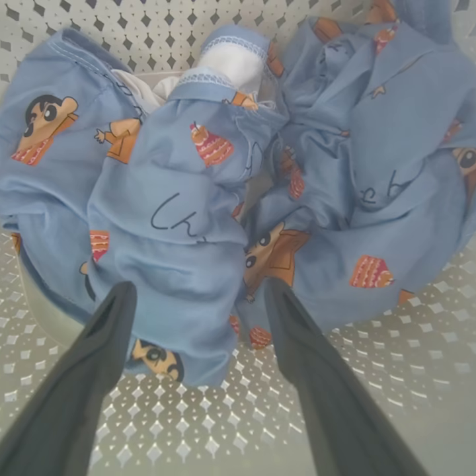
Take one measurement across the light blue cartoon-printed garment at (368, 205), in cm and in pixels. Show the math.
True span ~ 13.4 cm
Edges: (284, 50), (415, 291)
Span in pixels = sqrt((415 - 284)**2 + (291 - 50)**2) = 274 px
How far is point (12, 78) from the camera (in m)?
0.171
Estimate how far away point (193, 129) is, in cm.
13.3
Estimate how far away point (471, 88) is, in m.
0.113
